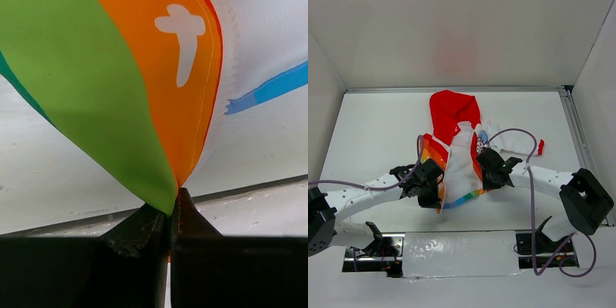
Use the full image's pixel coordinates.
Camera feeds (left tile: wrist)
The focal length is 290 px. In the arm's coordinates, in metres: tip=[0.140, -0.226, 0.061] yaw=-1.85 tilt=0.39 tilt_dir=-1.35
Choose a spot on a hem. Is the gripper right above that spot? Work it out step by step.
Hem: pixel (300, 73)
Spot straight below the gripper: (147, 135)
Error right in the image ≈ 0.096 m
Error up in the image ≈ 0.037 m
Image right, in the arm's axes = (cos(yaw), sin(yaw)) = (cos(-1.85), sin(-1.85)) = (-0.276, -0.961)
Image up, in the arm's axes = (-sin(yaw), cos(yaw)) = (0.961, -0.276)
Move = error right × image right + error up × image up = 0.096 × (-0.276, -0.961) + 0.037 × (0.961, -0.276) = (0.009, -0.102) m
New position = tip + move = (0.140, -0.226) + (0.009, -0.102) = (0.149, -0.328) m
Length of the move = √(0.009² + (-0.102)²) = 0.102 m
Lined up (within 0.02 m)? 0.102 ≥ 0.02, so no
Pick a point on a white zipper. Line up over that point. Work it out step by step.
White zipper: pixel (224, 91)
Spot straight below the gripper: (147, 135)
Error right in the image ≈ 0.051 m
Error up in the image ≈ 0.026 m
Image right, in the arm's axes = (cos(yaw), sin(yaw)) = (cos(-1.85), sin(-1.85)) = (-0.276, -0.961)
Image up, in the arm's axes = (-sin(yaw), cos(yaw)) = (0.961, -0.276)
Move = error right × image right + error up × image up = 0.051 × (-0.276, -0.961) + 0.026 × (0.961, -0.276) = (0.011, -0.056) m
New position = tip + move = (0.140, -0.226) + (0.011, -0.056) = (0.151, -0.282) m
Length of the move = √(0.011² + (-0.056)²) = 0.057 m
Lined up to begin with (within 0.02 m)? 0.057 ≥ 0.02, so no
